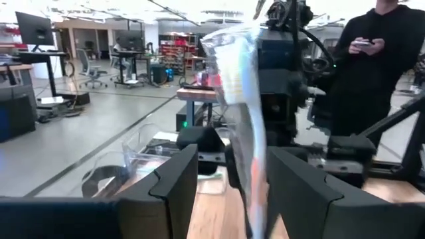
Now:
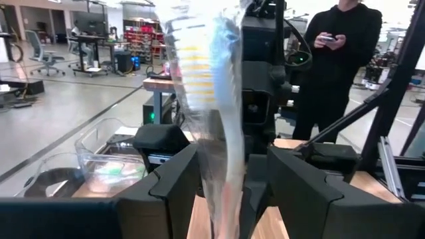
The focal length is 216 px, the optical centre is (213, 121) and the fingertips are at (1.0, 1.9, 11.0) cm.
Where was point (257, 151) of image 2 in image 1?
[280, 144]
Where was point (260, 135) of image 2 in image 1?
[283, 131]
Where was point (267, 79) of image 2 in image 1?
[286, 83]
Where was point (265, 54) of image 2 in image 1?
[286, 63]
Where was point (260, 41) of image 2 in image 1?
[282, 54]
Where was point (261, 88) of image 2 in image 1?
[281, 91]
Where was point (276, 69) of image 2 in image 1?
[294, 74]
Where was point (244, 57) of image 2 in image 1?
[259, 67]
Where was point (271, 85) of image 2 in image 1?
[290, 88]
